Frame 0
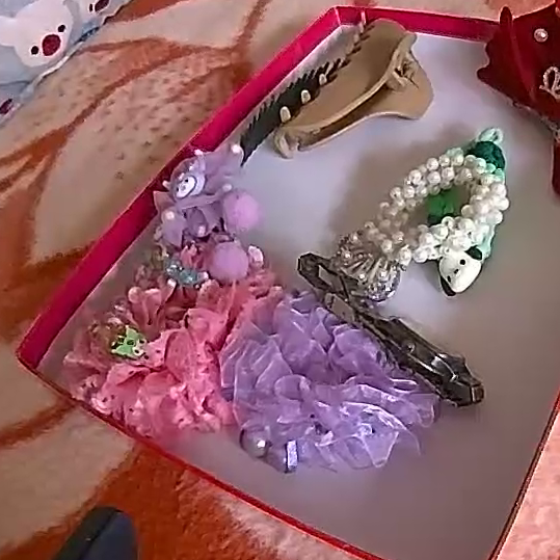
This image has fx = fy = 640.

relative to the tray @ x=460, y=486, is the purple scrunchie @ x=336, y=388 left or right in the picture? Left
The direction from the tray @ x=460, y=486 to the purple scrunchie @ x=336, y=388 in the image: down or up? Up
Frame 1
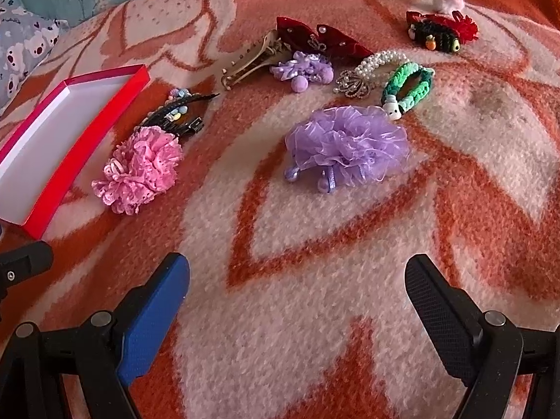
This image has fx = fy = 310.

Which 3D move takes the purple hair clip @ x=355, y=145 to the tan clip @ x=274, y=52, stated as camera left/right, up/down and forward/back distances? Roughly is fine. Left 60 millimeters, up 128 millimeters, forward 169 millimeters
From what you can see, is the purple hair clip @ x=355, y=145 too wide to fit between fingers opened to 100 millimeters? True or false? False
